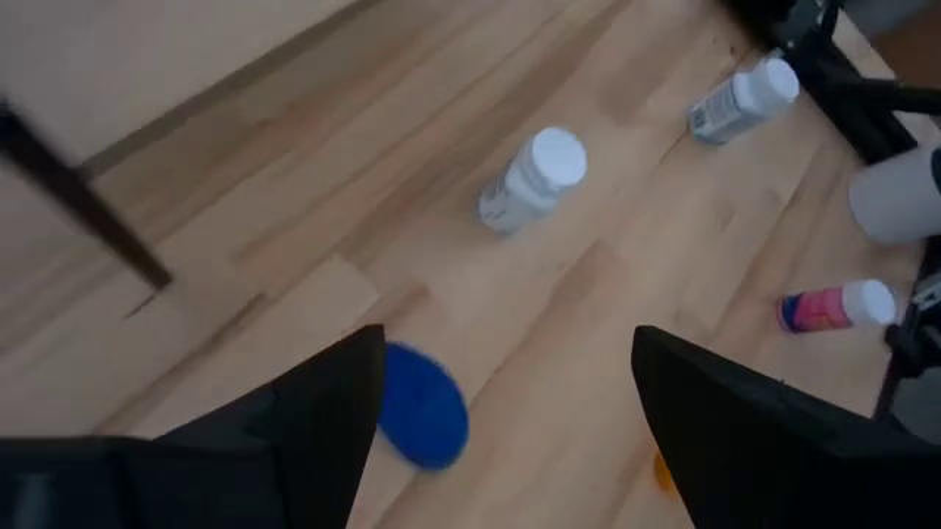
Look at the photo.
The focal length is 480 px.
(1) If the wrist camera rolled 180 degrees about its lens axis, on which side of the pink bottle located at column 857, row 303 would the white-capped white bottle located at column 521, row 196 appear, right or left?
Solution: right
(2) To switch this shot from landscape to portrait, suppose you rotate it a quarter turn to the left, counterclockwise. Would the pink bottle located at column 857, row 303 then sit above or below the white-capped white bottle located at column 521, row 196?
Solution: above
